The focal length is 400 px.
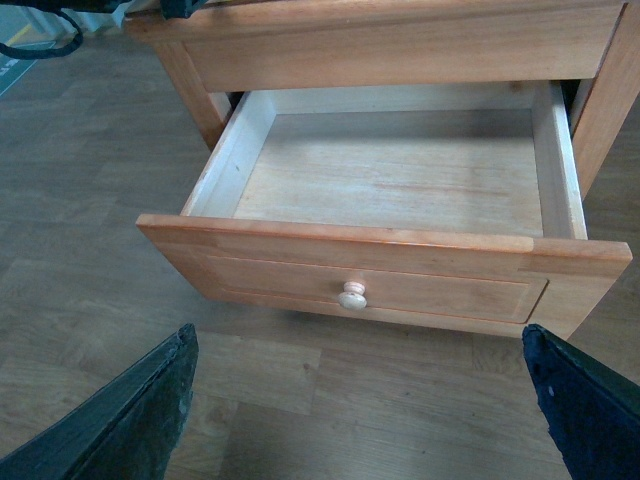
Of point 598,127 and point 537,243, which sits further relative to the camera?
point 598,127

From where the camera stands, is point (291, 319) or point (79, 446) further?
point (291, 319)

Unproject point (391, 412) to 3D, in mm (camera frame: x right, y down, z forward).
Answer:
(105, 248, 588)

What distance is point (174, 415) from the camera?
0.087 metres

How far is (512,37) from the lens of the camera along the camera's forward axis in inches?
12.46

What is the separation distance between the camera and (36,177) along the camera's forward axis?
3.703 ft

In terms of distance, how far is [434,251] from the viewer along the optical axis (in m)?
0.275

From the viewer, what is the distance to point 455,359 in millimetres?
612

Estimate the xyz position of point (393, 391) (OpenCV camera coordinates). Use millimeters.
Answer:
(111, 223, 603)

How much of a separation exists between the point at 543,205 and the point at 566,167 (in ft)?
0.193

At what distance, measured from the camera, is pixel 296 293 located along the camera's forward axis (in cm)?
38.0

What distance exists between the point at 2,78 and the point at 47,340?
134.7cm

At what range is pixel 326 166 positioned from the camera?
48.4 centimetres

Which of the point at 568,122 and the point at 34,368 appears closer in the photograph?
the point at 568,122

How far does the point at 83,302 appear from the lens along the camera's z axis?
0.832 metres

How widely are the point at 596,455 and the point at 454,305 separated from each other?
0.264 m

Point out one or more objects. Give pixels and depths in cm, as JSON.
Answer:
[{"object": "drawer", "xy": [400, 170], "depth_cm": 45.7}]

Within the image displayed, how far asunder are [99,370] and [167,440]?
77.4 centimetres
